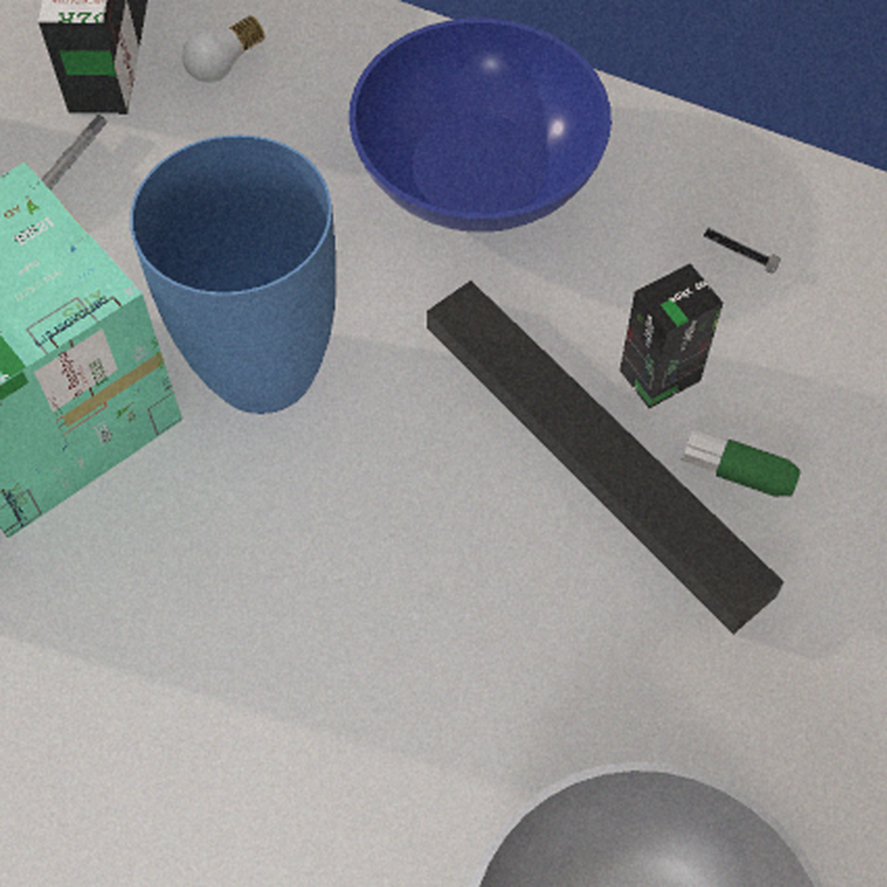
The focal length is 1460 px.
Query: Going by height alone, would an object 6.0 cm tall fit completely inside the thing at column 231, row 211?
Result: Yes.
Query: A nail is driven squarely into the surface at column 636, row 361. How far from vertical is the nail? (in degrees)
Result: 90
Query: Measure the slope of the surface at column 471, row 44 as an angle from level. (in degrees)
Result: 68
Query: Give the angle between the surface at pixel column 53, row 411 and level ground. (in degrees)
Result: 90
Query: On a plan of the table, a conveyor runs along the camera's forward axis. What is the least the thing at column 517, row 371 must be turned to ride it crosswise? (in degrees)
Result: 50
